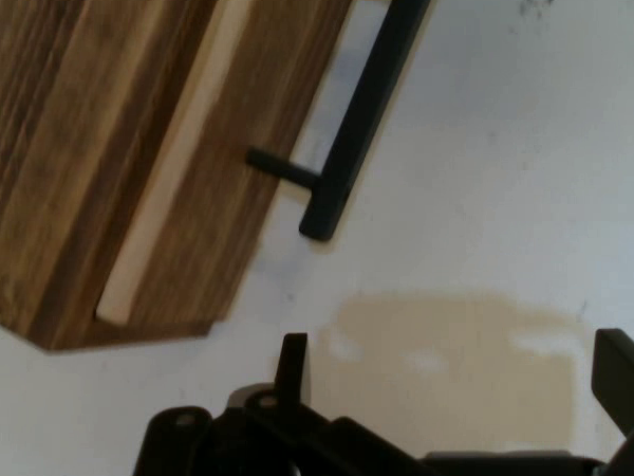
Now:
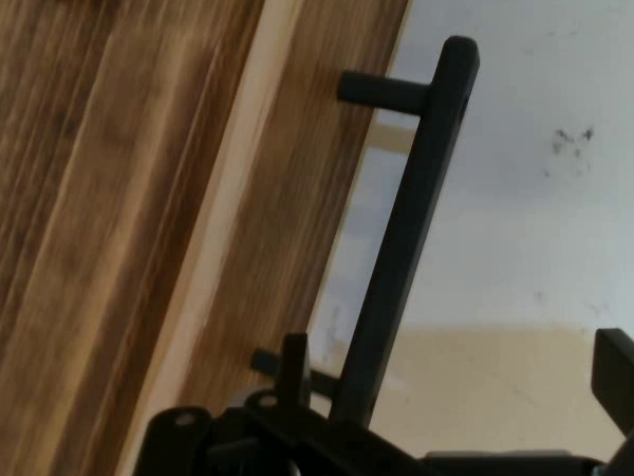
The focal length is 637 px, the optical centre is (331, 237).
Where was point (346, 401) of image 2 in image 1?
[325, 189]
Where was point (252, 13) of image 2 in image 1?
out of view
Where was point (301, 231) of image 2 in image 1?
[297, 53]
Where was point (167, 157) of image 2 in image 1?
out of view
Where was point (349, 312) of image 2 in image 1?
[328, 143]
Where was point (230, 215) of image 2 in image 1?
[245, 9]
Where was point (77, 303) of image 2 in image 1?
[111, 67]
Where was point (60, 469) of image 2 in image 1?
[91, 201]
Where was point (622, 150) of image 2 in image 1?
[576, 15]
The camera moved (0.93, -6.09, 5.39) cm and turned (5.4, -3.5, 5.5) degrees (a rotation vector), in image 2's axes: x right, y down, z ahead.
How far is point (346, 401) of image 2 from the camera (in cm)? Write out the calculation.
Same point in image 1: (325, 189)
Lens distortion: small
Corrected for the turn = (325, 189) rotated by (-5.4, 3.5, -5.5) degrees = (362, 248)
Parallax in y = 248 - 401 = -153 px
Pixels from centre = 248 - 237 = 11 px
Depth = (focal length × move down - pixels from centre × move ahead) / parallax = (637 × (-6.09) - 11 × 5.39) / (-153) = (-3879.33 - 59.29) / (-153) = -3938.62 / (-153) = 25.7 cm
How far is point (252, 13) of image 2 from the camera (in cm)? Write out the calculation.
Same point in image 1: out of view, so can't triangulate
Estimated depth ≈ 22.7 cm
